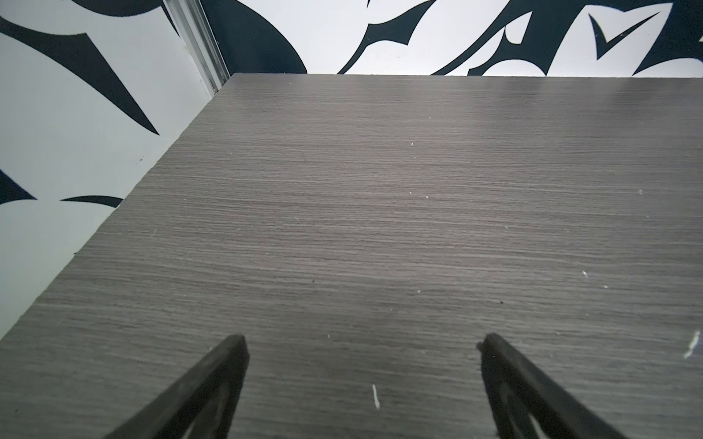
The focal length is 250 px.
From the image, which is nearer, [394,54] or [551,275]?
[551,275]

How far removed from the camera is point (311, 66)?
41.0 cm

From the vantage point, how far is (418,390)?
0.134 m

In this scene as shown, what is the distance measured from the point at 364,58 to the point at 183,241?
35.2 cm

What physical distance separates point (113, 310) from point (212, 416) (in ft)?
0.498

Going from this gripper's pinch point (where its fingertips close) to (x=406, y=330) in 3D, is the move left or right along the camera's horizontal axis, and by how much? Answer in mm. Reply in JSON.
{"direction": "right", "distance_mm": 29}

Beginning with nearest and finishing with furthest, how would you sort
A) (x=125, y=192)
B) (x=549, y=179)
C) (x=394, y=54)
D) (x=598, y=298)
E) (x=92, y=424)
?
(x=92, y=424), (x=598, y=298), (x=549, y=179), (x=125, y=192), (x=394, y=54)

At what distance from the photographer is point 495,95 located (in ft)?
1.070

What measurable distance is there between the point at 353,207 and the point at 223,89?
29.7 cm

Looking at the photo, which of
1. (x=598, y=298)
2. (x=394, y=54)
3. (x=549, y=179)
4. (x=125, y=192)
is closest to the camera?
(x=598, y=298)

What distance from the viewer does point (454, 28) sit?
1.170 feet

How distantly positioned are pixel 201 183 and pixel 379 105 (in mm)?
224

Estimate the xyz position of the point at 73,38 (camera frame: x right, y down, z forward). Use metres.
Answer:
(-0.284, -0.157, 0.242)

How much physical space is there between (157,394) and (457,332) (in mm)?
176

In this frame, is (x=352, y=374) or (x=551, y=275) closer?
(x=352, y=374)

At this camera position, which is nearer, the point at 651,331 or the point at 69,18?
the point at 651,331

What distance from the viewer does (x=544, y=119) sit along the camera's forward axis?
0.946 ft

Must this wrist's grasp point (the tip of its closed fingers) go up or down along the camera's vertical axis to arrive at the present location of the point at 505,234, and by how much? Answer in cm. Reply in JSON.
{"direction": "up", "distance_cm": 3.3}

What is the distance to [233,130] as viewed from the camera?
0.981ft

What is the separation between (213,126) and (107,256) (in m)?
0.172

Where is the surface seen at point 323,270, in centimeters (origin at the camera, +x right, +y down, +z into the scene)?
(-2.7, 4.1, 18.0)

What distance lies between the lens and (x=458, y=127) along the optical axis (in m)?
0.285

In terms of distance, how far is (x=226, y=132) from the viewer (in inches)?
11.67

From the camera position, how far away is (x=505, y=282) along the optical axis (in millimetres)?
169

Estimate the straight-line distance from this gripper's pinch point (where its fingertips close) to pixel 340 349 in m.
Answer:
0.061

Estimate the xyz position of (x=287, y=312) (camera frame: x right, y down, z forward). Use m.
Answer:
(-0.049, 0.063, 0.162)

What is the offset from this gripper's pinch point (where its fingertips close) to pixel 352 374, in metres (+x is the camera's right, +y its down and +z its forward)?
(-0.004, 0.037, 0.046)
